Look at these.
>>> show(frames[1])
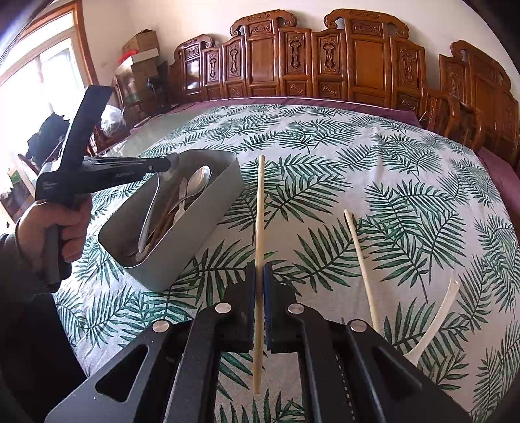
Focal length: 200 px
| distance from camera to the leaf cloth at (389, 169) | 28.3 cm. |
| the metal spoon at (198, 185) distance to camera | 27.6 cm. |
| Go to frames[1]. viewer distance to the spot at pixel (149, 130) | 71.4 cm. |
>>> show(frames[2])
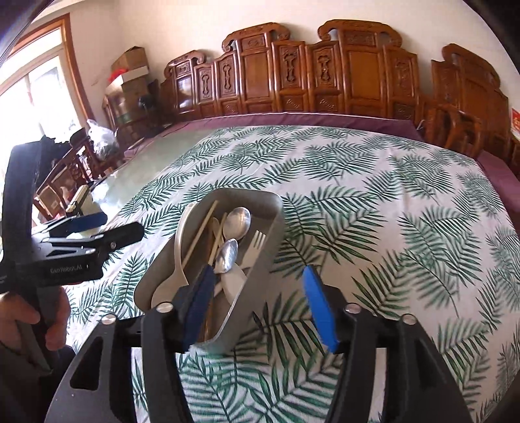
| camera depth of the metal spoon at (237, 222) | 27.1 cm. |
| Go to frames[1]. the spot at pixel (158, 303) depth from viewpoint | 18.6 cm. |
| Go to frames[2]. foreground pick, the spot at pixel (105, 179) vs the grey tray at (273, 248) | The grey tray at (273, 248). |
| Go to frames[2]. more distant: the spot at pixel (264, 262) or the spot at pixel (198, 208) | The spot at pixel (198, 208). |
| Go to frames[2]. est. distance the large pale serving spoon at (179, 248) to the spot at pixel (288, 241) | 14.6 cm. |
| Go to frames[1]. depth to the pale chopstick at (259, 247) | 13.4 cm. |
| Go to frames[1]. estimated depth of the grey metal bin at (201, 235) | 23.0 cm. |
